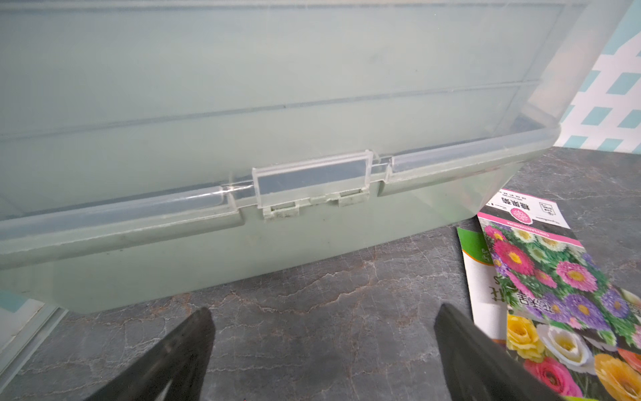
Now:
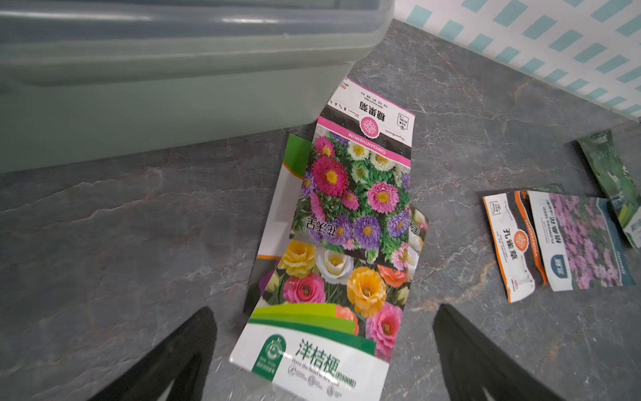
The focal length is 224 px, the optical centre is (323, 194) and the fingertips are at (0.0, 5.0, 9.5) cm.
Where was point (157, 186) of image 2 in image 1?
[374, 275]
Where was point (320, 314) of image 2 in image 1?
out of view
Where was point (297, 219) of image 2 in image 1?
[508, 295]
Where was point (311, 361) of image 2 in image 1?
out of view
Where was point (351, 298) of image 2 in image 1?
[614, 394]
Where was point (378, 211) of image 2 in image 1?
[581, 289]
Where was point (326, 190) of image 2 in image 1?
[518, 269]
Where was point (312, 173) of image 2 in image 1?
[497, 255]
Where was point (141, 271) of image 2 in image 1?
[383, 349]
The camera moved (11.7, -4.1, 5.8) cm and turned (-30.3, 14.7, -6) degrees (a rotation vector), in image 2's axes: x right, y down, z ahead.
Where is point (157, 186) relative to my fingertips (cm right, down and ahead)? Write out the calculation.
Same point in image 1: (374, 275)
Lens distortion: small
Corrected for the turn = (374, 275) rotated by (30.3, -14.7, 6) degrees = (311, 154)
Disparity in x = 311 - 157 = 154 px
Pixels from centre = 311 - 323 = -12 px
Depth = (focal length * move right - pixels from centre * move ahead) / disparity = (224 * 11.7 - (-12) * 5.8) / 154 = (2620.8 - (-69.6)) / 154 = 2690.4 / 154 = 17.5 cm
Right of the camera = (x - centre x) * depth / focal length = (157 - 323) * 17.5 / 224 = -13.0 cm
Down from the camera = (y - centre y) * depth / focal length = (186 - 194) * 17.5 / 224 = -0.6 cm
From the fingertips = (right, down, depth) - fingertips = (-13.0, -0.6, 17.5) - (0.0, 5.0, 9.5) = (-13.0, -5.6, 8.0) cm
Would closing now pinch that exact spot? no
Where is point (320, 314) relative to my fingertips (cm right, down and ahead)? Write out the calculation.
Same point in image 1: out of view, so can't triangulate
Depth ≈ 17.8 cm
Right of the camera ≈ -0.2 cm
Down from the camera ≈ 9.0 cm
From the fingertips = (right, down, depth) - fingertips = (-0.2, 9.0, 17.8) - (0.0, 5.0, 9.5) = (-0.2, 4.0, 8.3) cm
Would closing now pinch that exact spot? no
